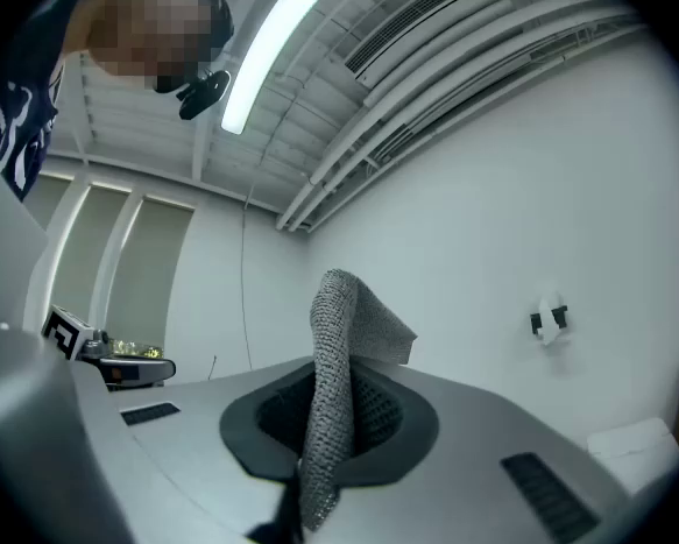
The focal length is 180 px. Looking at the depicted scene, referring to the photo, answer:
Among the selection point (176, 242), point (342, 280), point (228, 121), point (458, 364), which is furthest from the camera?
point (176, 242)

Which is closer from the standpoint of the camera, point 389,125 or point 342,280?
point 342,280

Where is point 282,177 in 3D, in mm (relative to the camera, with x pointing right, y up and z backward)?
(-742, 1231, -2075)

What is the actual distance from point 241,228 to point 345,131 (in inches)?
68.86

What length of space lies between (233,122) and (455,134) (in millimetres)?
1824

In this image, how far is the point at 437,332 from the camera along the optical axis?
1.031m

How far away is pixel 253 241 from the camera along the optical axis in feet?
7.313

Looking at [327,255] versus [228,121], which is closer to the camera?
[228,121]

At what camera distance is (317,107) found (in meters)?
1.295

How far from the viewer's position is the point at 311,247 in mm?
2602

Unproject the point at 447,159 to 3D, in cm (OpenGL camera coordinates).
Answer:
(85.9, 88.8, -112.7)

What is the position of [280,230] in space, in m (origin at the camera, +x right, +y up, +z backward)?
(-0.894, 0.631, -2.542)

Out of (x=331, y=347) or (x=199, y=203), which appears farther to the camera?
(x=199, y=203)

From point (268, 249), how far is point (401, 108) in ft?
7.195

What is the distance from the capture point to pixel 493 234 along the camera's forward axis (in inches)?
33.54

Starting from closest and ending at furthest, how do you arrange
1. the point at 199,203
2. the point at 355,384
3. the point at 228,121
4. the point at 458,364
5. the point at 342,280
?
1. the point at 355,384
2. the point at 342,280
3. the point at 458,364
4. the point at 228,121
5. the point at 199,203

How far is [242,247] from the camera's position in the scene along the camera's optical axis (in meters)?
2.111

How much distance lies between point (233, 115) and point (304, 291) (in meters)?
2.155

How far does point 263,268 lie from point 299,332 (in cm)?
97.0

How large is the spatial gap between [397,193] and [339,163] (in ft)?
2.401

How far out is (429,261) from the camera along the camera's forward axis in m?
1.174

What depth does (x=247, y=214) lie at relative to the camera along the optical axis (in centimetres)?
227.7

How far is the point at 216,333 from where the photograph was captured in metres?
1.625
